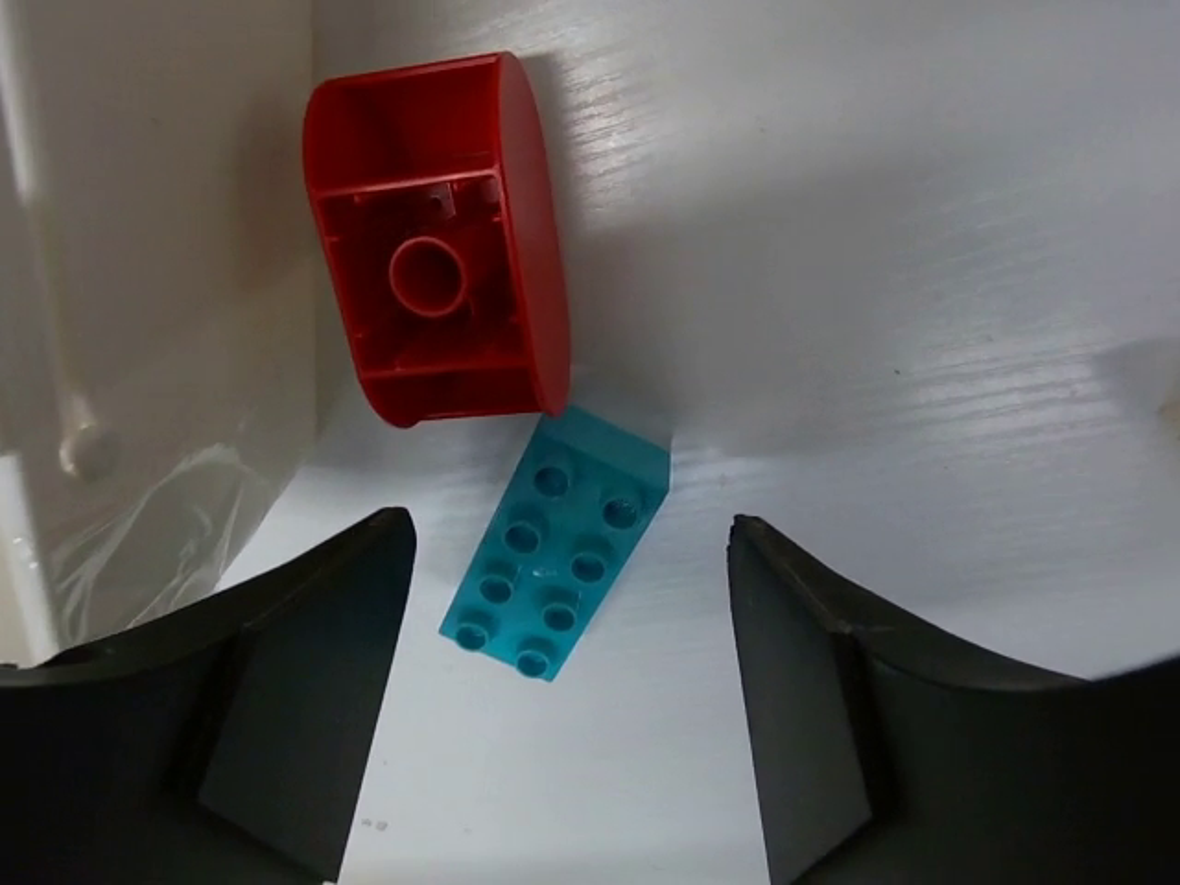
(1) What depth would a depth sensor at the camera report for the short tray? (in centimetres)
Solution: Somewhere near 10.6 cm.
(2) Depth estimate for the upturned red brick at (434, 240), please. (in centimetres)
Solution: It's about 11.5 cm away.
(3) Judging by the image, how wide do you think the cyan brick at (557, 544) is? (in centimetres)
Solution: I'd estimate 3.1 cm.
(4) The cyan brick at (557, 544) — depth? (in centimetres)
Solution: Close to 16.2 cm.
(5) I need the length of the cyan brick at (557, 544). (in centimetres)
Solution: It's about 6.5 cm long.
